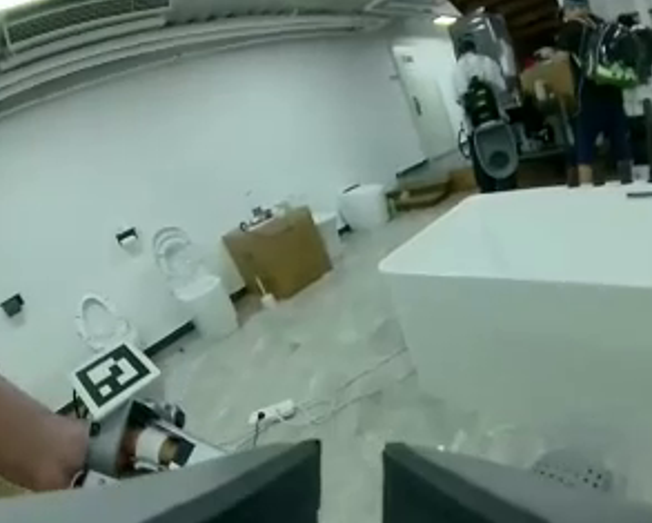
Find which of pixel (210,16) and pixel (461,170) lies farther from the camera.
pixel (461,170)
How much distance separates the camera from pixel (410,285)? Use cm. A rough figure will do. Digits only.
99
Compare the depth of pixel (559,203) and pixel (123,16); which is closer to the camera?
pixel (559,203)
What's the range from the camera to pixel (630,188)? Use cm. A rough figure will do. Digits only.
87
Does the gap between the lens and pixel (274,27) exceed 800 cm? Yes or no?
no
